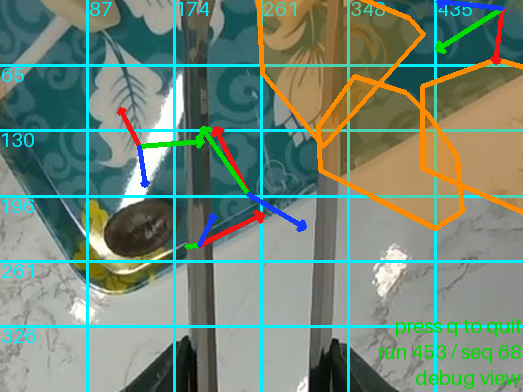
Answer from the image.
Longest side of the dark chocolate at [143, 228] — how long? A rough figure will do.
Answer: About 4cm
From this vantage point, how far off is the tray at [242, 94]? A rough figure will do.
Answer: About 26cm
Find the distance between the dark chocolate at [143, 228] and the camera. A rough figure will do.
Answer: About 26cm
